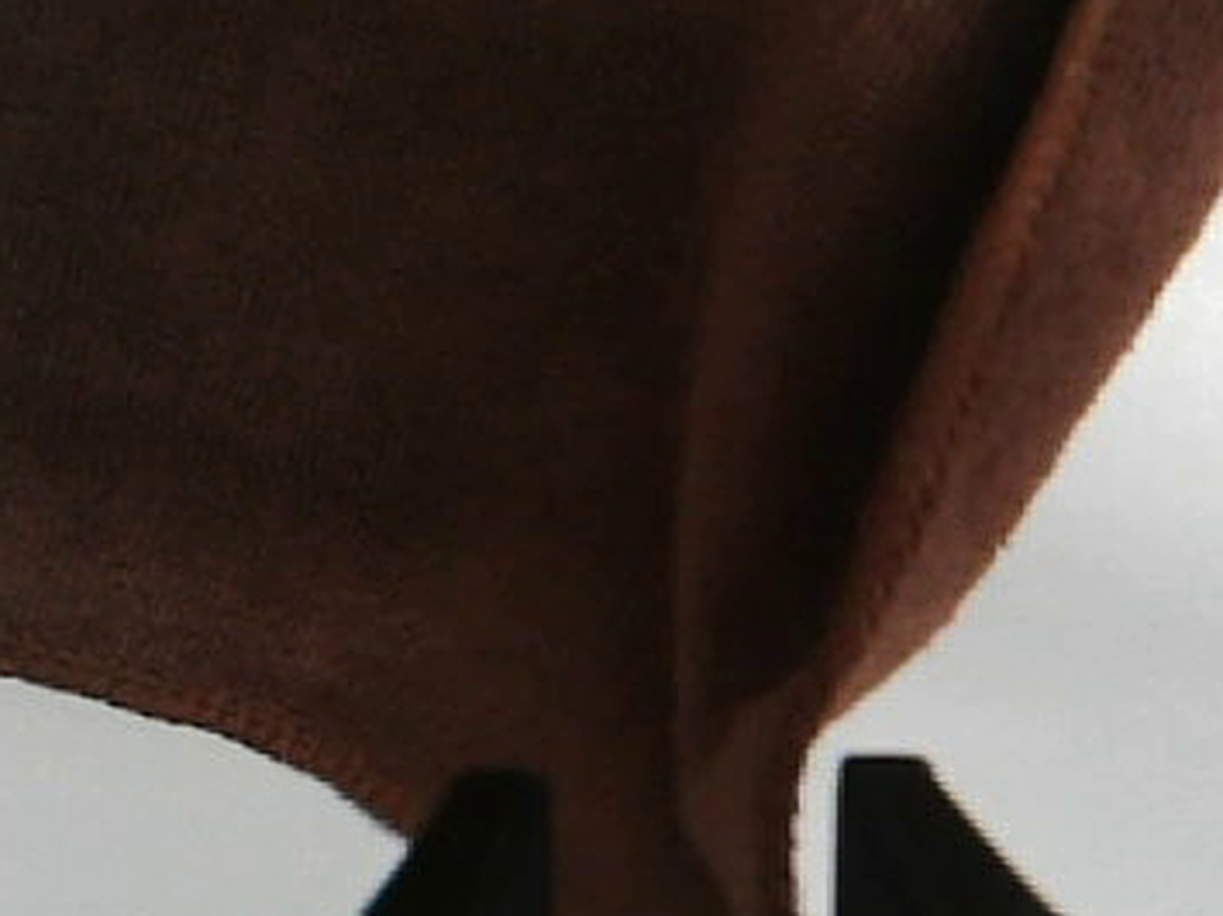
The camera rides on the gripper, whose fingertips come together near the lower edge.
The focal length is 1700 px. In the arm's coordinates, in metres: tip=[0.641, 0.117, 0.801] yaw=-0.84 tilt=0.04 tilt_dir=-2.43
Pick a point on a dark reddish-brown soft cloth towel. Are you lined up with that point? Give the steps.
Dark reddish-brown soft cloth towel: pixel (391, 239)
Where the gripper would land: (664, 517)
Error right in the image ≈ -0.028 m
Error up in the image ≈ 0.028 m
Image right, in the arm's axes = (cos(yaw), sin(yaw)) = (cos(-0.84), sin(-0.84)) = (0.667, -0.745)
Image up, in the arm's axes = (-sin(yaw), cos(yaw)) = (0.745, 0.667)
Move = error right × image right + error up × image up = -0.028 × (0.667, -0.745) + 0.028 × (0.745, 0.667) = (0.002, 0.040) m
Target = tip + move = (0.641, 0.117) + (0.002, 0.040) = (0.643, 0.157) m
Distance to move = √(0.002² + 0.040²) = 0.040 m
Lined up (within 0.02 m)? 0.040 ≥ 0.02, so no
